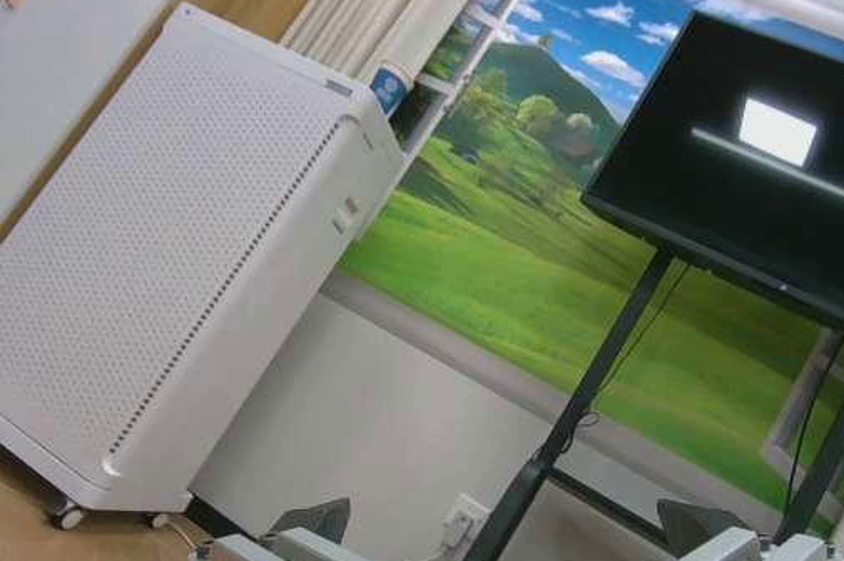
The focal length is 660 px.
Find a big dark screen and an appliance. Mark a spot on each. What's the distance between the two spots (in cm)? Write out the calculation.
Big dark screen: pixel (816, 191), depth ≈ 140.3 cm
Appliance: pixel (149, 276), depth ≈ 131.7 cm
Difference across the image ≈ 141.0 cm
Depth difference = 140.3 - 131.7 = 8.6 cm
Distance = √(difference across the image² + depth difference²) = √(141.0² + 8.6²) = 141.3 cm
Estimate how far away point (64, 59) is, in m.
1.477
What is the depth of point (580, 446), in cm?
159.3
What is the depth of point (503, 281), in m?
1.723
